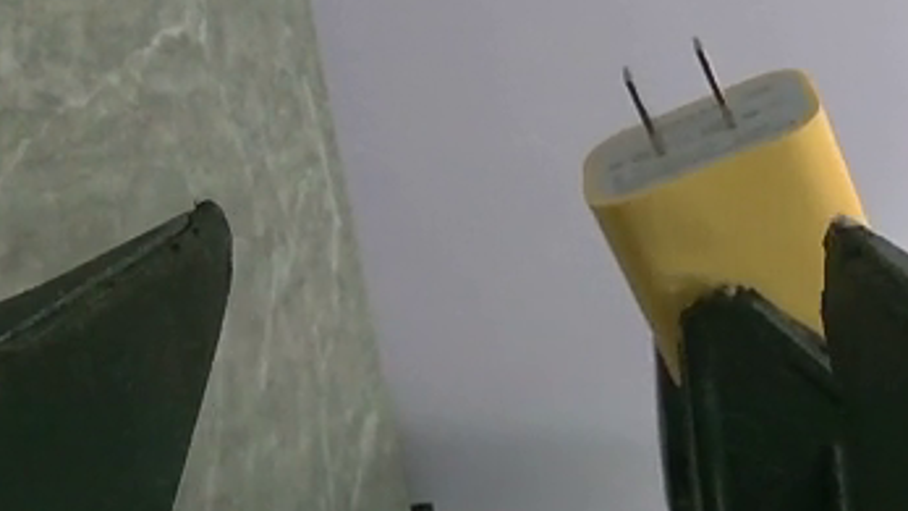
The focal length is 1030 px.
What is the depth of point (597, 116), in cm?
71.1
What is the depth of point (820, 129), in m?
0.16
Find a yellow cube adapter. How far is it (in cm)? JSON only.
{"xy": [715, 195], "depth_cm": 16.2}
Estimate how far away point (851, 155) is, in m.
0.69
